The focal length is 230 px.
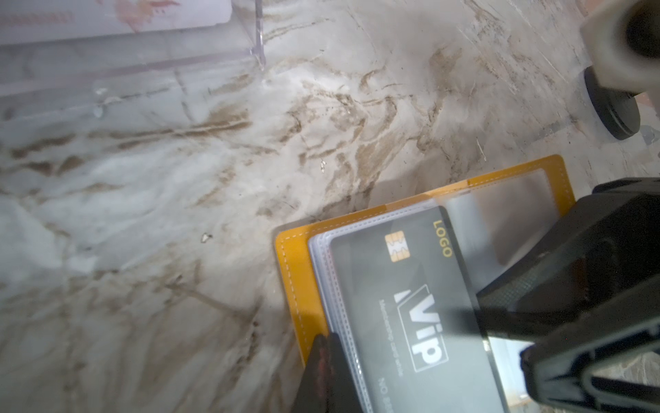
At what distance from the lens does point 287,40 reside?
0.429ft

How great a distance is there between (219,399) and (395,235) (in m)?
0.087

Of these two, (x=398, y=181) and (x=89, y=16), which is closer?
(x=89, y=16)

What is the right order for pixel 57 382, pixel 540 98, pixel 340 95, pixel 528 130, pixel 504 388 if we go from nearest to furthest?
pixel 57 382, pixel 504 388, pixel 340 95, pixel 528 130, pixel 540 98

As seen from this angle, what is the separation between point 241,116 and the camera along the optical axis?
110mm

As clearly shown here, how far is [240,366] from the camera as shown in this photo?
88mm

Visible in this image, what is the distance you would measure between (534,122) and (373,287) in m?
0.268

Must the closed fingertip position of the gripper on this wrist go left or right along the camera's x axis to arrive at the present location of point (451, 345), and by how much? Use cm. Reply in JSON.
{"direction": "right", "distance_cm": 5.2}

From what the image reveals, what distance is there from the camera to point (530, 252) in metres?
0.101

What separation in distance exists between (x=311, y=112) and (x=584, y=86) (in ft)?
1.445

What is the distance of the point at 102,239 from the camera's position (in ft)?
0.261

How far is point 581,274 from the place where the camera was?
0.106m

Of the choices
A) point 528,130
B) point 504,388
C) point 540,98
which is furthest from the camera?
point 540,98

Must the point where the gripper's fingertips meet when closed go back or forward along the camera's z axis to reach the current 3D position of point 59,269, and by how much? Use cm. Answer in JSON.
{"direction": "back", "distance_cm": 2.0}

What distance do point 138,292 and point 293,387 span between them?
0.219ft

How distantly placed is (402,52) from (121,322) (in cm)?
21.5

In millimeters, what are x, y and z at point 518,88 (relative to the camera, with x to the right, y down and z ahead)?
(198, -123, 239)

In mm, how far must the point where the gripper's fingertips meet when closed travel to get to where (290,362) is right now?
14

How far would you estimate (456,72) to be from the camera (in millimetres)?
197

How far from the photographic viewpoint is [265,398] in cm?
8.9

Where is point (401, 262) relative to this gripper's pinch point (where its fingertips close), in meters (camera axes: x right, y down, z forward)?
(0.032, -0.033, 0.002)

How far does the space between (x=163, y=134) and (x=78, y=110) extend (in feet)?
0.086

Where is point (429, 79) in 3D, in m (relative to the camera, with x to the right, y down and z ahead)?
(0.080, -0.099, 0.179)

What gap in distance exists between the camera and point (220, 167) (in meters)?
0.101

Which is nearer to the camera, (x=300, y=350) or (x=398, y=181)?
(x=300, y=350)

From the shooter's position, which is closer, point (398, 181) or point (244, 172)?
point (244, 172)

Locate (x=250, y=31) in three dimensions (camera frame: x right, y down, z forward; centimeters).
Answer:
(-3.9, -8.9, 11.9)
